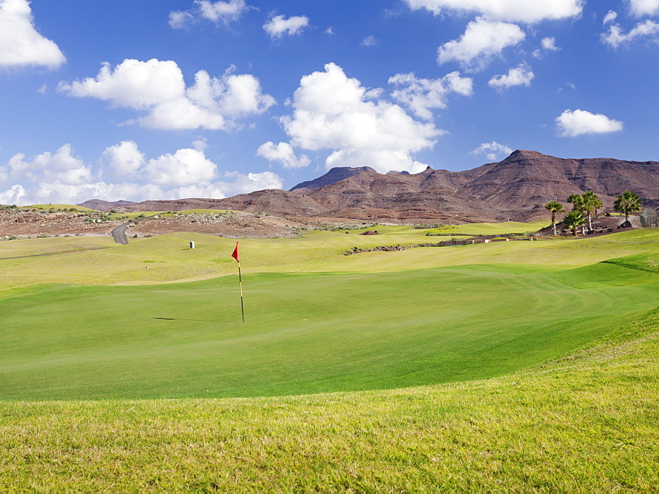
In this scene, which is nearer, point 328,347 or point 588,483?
point 588,483

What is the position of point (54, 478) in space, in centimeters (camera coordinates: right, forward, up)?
(-348, 549, -292)

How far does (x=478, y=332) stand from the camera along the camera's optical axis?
17.7 metres

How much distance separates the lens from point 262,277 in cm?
4534

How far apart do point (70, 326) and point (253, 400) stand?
693 inches

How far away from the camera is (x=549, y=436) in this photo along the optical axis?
6141mm

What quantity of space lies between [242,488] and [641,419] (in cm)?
575

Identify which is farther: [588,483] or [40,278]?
[40,278]

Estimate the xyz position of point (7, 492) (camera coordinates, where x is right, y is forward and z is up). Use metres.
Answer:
(-3.85, 5.19, -2.93)

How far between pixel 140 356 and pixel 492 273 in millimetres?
30912

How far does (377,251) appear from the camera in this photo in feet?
242

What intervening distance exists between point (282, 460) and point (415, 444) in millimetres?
1856

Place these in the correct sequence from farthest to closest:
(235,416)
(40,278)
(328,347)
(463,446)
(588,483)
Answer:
1. (40,278)
2. (328,347)
3. (235,416)
4. (463,446)
5. (588,483)

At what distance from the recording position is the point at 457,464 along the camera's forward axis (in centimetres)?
553

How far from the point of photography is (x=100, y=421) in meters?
7.35

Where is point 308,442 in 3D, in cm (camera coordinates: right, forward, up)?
(-31, 636, -286)

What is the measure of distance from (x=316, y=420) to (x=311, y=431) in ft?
1.62

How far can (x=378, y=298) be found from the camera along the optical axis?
2875cm

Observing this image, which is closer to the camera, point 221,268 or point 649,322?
point 649,322

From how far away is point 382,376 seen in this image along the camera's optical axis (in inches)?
507

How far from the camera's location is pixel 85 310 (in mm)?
25873

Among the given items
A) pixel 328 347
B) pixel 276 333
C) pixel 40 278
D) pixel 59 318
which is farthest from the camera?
pixel 40 278

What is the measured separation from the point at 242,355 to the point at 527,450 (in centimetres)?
1184
